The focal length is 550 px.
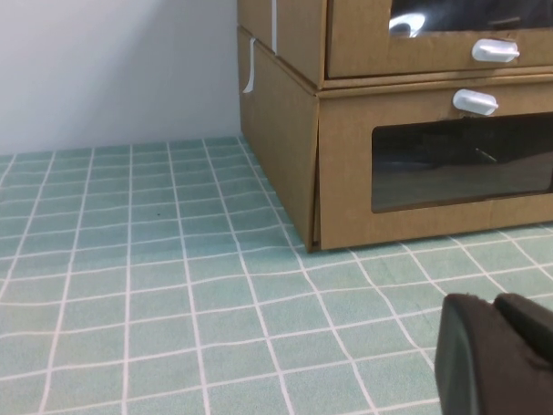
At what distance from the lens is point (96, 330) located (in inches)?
14.98

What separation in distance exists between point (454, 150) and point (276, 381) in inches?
9.74

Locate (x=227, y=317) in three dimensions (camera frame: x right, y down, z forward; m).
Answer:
(-0.035, 0.079, 0.393)

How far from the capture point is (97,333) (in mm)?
377

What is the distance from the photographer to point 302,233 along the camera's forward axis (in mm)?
479

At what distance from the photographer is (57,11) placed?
25.02 inches

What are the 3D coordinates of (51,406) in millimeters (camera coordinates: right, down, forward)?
(-131, 116, 320)

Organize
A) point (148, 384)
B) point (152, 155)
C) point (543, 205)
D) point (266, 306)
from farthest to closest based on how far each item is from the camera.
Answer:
point (152, 155) > point (543, 205) > point (266, 306) > point (148, 384)

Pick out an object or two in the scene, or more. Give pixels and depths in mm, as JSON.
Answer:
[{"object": "pale wall", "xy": [103, 66], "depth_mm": 673}]

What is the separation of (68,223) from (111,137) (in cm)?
21.8

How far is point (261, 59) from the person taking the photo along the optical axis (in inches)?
22.60

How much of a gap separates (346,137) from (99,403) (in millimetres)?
253

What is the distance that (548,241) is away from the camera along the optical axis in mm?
493

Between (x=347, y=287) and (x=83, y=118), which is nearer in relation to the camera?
(x=347, y=287)

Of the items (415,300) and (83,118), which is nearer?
(415,300)

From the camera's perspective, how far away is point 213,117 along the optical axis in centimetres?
73.4

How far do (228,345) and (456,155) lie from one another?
0.812 ft

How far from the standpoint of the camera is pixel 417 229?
478mm
